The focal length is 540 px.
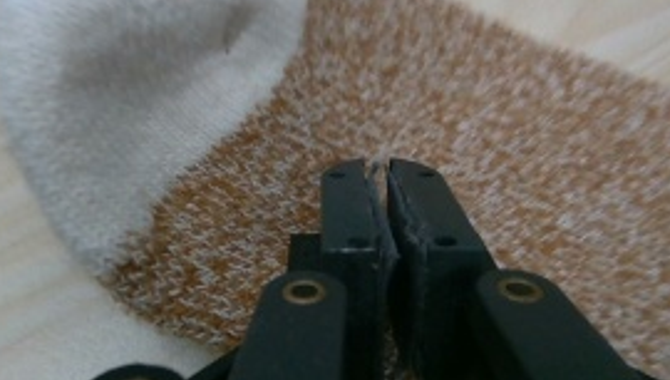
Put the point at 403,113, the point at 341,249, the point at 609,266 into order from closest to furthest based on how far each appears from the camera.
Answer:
the point at 341,249
the point at 609,266
the point at 403,113

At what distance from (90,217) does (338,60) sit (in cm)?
7.7

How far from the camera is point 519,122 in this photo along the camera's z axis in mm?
146

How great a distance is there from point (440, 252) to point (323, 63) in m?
0.089

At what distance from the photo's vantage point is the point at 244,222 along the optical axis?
0.402 feet

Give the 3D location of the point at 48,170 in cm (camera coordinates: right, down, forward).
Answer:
(-6.1, -0.4, 11.4)

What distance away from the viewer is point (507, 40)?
16.1 centimetres

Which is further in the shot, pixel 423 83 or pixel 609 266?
pixel 423 83

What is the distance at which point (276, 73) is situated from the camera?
0.484 feet

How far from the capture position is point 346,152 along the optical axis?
137mm

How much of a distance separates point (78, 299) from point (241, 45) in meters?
0.077

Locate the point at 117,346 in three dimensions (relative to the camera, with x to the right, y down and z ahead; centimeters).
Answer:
(-4.7, 3.3, 11.7)

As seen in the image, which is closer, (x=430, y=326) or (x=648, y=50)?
(x=430, y=326)

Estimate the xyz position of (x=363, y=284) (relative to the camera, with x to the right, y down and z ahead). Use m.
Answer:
(0.004, 0.013, 0.078)

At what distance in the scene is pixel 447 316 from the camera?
0.078 metres

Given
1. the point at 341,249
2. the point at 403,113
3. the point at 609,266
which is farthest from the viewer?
the point at 403,113

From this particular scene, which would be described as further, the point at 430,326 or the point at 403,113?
the point at 403,113

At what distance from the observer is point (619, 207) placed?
13.2 cm

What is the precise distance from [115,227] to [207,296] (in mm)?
26

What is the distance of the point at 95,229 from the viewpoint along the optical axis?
0.114 metres

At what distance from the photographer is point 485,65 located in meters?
0.157

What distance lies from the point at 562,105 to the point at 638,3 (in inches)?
2.10

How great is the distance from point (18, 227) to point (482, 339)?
0.118 m
